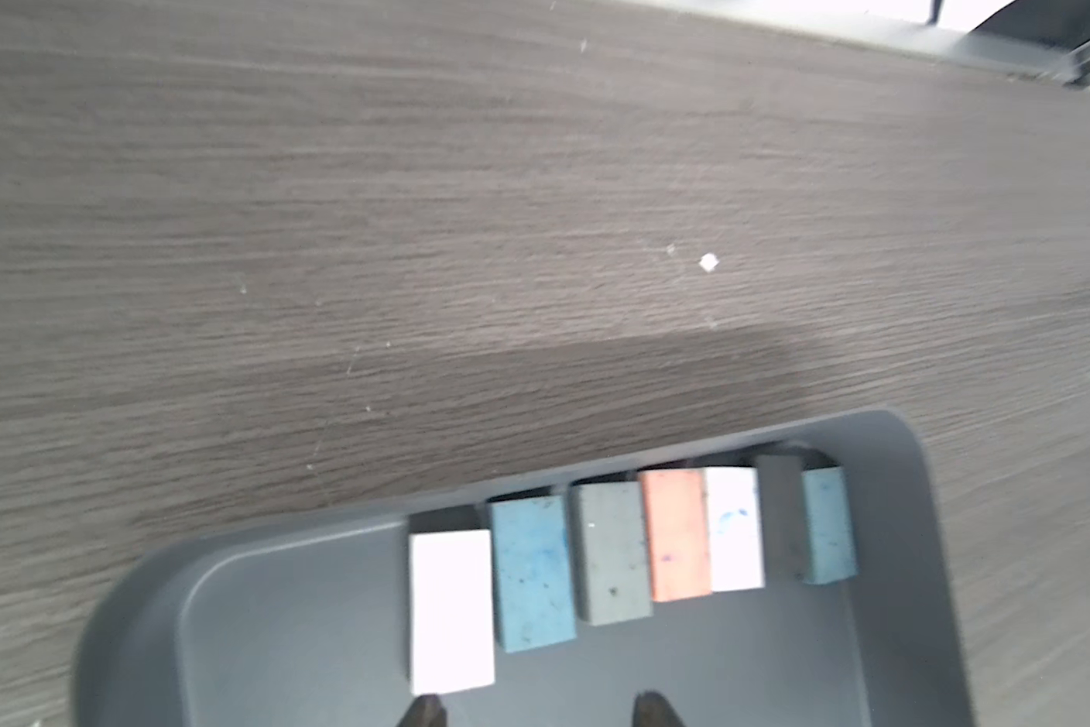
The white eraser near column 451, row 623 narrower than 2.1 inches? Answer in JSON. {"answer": true}
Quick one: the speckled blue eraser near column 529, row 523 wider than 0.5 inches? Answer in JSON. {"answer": true}
